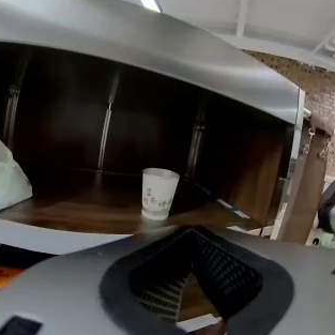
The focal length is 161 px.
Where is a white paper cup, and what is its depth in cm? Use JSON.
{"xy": [159, 194], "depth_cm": 27.9}
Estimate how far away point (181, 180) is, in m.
0.636
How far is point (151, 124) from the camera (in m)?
0.578
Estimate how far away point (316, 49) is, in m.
1.681
